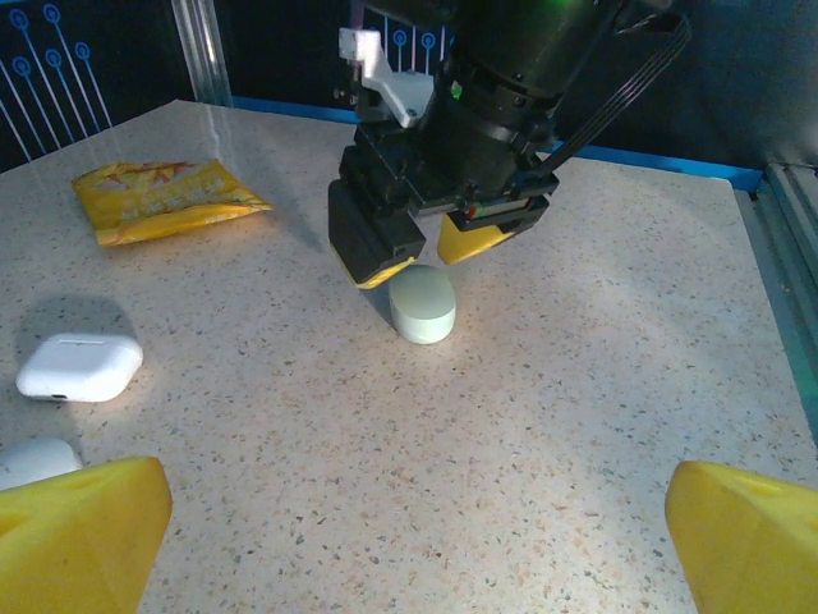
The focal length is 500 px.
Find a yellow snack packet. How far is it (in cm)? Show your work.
Position in the image: (164, 197)
Edges: (85, 211), (237, 180)
Size in pixels = √((237 − 85)² + (211 − 180)²) = 155 px
True size ≈ 12.7 cm
Distance from the camera = focal length × true size / size in pixels = 500 × 12.7 / 155 = 41.0 cm
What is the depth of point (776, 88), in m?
0.501
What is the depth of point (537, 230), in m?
0.424
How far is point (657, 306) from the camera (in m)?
0.344
